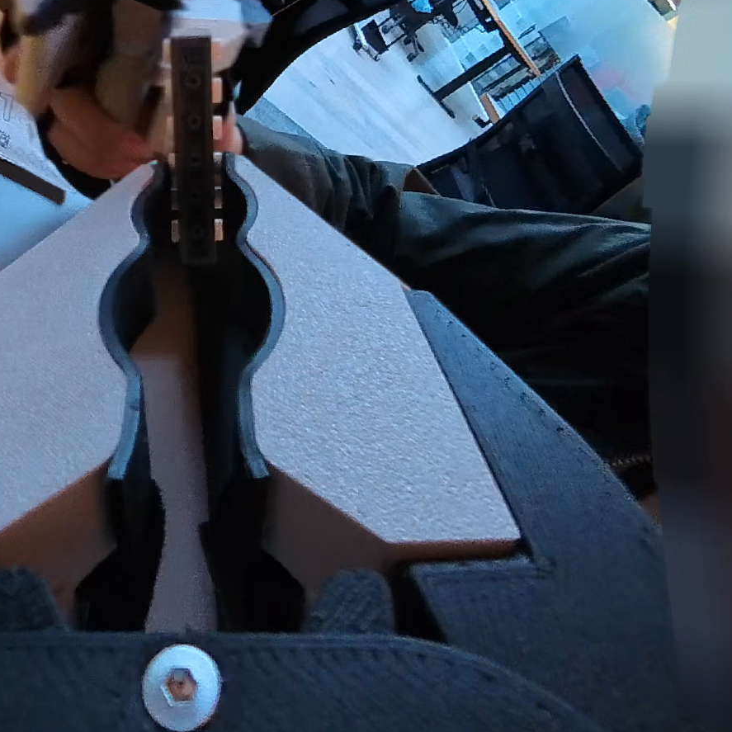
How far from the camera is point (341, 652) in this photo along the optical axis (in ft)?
0.194

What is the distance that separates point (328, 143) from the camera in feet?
9.801

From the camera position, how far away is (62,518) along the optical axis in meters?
0.066

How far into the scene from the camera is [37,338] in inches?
3.17

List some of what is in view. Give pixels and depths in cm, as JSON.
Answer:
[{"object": "dark studded lego strip", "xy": [195, 119], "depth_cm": 12.0}]

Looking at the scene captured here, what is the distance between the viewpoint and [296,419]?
0.079m

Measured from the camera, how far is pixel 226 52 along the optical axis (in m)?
0.197

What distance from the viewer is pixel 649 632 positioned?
0.071m

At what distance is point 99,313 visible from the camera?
0.086 meters
